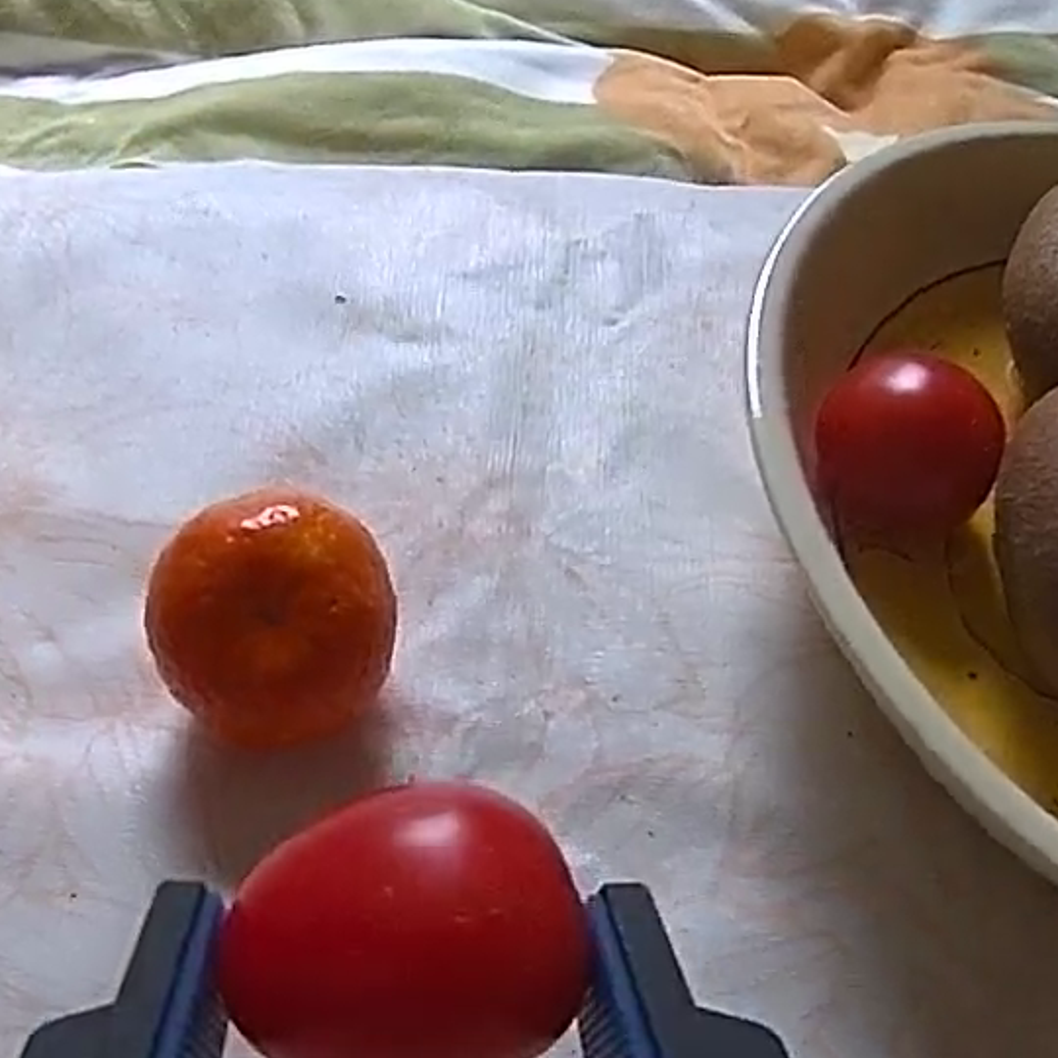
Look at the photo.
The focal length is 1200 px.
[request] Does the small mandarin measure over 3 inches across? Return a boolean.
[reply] False
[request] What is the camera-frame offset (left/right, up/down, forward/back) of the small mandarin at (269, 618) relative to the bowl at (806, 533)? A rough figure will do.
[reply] Left by 3 inches / down by 0 inches / forward by 0 inches.
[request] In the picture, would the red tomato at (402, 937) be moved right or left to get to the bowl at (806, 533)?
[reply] Right.
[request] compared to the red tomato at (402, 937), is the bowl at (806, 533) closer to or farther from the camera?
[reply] Farther.
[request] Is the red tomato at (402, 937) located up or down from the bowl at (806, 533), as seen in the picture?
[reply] Down.
